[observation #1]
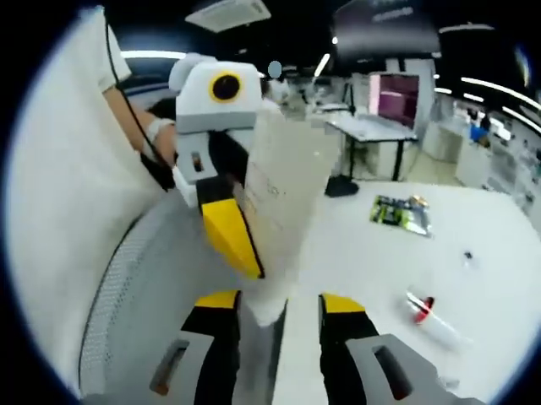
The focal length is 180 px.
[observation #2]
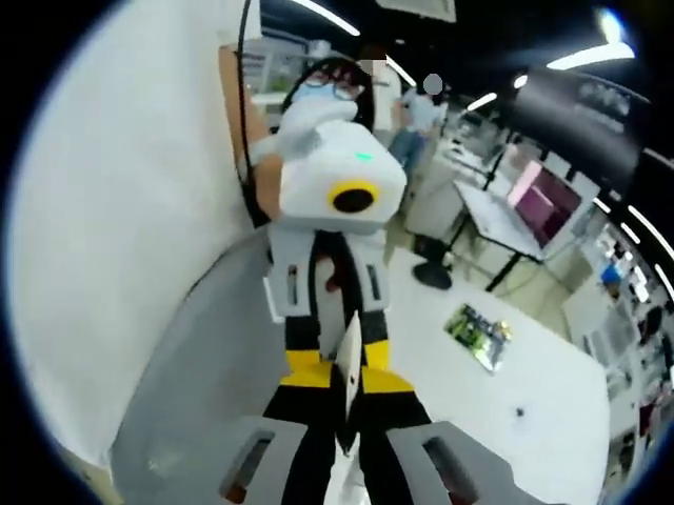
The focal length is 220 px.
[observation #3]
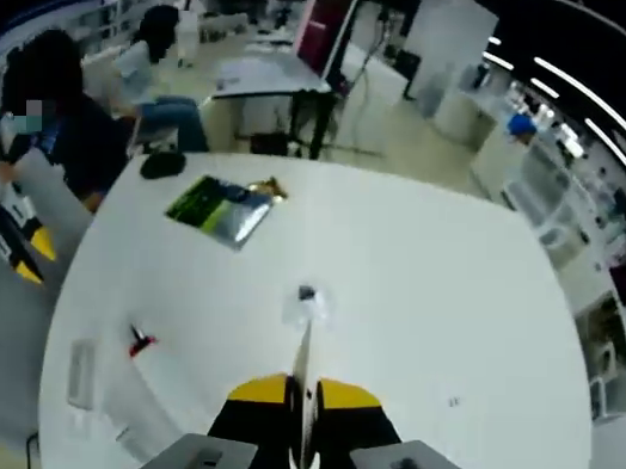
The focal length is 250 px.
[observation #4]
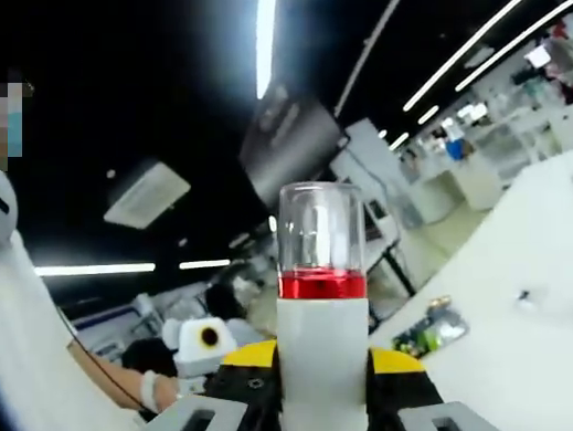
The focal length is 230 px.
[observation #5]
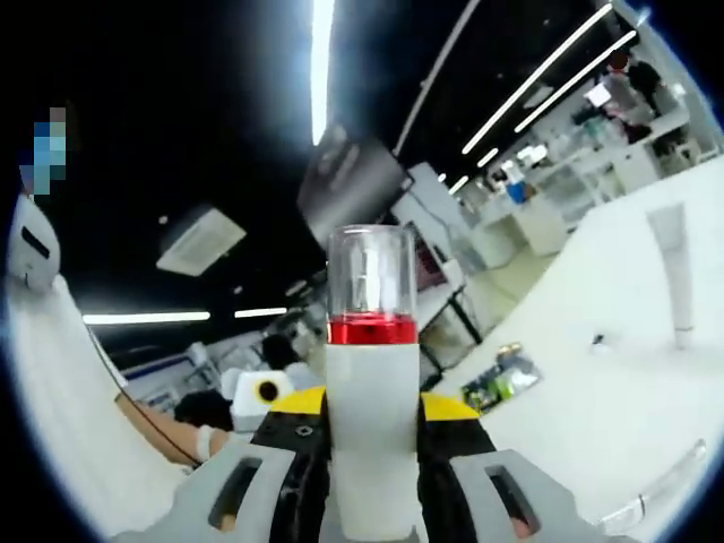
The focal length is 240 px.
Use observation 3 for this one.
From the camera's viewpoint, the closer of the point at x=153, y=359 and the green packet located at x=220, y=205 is the point at x=153, y=359.
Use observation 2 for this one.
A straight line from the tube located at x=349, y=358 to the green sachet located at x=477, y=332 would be 16.8 in long.
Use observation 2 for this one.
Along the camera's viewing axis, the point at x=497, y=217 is 23.1 in out.
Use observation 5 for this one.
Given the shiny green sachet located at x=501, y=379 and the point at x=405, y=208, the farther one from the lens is the point at x=405, y=208.
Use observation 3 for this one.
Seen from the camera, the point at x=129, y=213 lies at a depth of 14.0 in.
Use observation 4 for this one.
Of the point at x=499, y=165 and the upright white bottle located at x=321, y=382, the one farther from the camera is the point at x=499, y=165.
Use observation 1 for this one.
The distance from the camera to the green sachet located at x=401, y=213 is 14.0 in.
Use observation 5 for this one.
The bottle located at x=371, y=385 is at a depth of 3.3 in.
